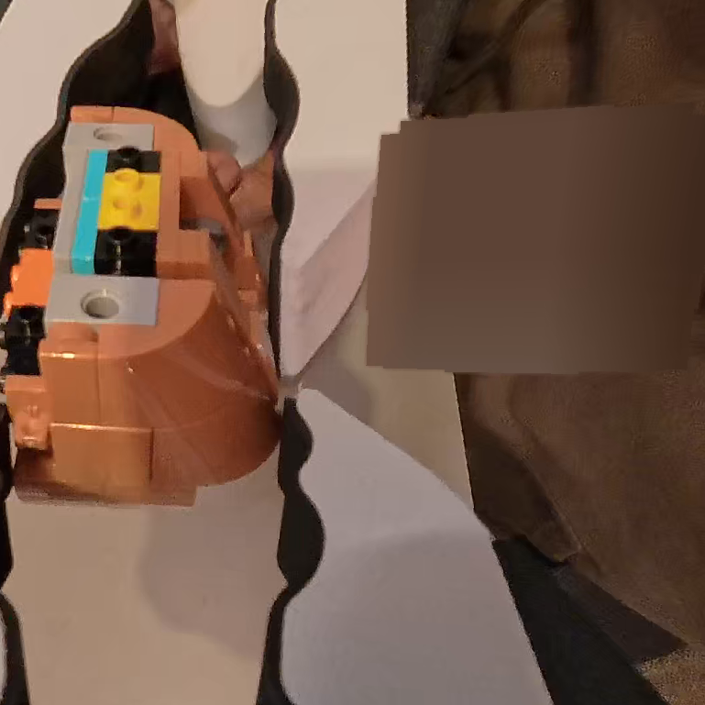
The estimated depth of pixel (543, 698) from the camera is 7.6 cm.
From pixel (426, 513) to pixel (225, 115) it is 13.5 cm.
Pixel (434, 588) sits 8.8 cm from the camera.
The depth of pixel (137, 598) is 36.2 cm.
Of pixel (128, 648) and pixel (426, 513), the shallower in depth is pixel (426, 513).
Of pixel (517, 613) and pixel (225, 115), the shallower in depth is pixel (517, 613).
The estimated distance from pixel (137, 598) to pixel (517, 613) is 32.0 cm.
